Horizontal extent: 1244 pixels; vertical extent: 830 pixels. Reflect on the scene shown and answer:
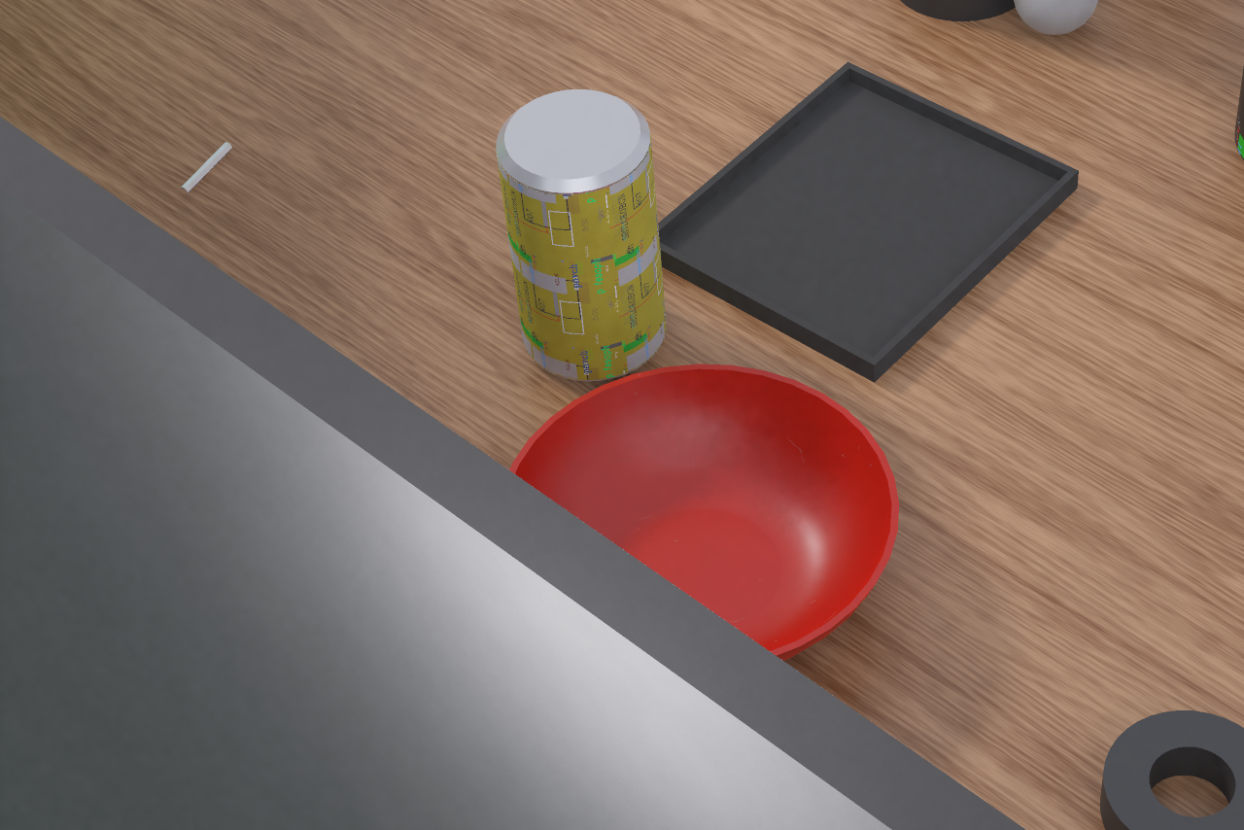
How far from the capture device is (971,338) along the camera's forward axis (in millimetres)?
1151

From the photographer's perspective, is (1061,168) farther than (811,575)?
Yes

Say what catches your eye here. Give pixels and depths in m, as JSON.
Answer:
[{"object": "can", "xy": [583, 233], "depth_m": 1.077}]

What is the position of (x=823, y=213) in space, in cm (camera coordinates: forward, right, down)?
(120.9, 9.6, -9.6)

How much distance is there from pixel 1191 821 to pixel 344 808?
317mm

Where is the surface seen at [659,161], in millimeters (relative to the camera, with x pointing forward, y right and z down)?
(1247, 18, -124)

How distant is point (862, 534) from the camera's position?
1048 millimetres

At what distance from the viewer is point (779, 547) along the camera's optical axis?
1.070 meters

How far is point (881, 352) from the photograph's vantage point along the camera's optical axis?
1.133 m

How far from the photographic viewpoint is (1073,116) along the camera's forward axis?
1.248m

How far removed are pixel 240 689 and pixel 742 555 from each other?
0.879ft

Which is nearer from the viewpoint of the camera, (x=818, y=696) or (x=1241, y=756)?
(x=818, y=696)

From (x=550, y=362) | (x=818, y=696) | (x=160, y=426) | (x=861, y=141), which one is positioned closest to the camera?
(x=818, y=696)

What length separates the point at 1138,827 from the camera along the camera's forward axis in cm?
94.7

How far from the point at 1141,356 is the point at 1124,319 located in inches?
0.94

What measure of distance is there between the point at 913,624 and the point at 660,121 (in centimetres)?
33.8

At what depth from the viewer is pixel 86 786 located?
1119mm

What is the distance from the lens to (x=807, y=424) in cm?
108.1
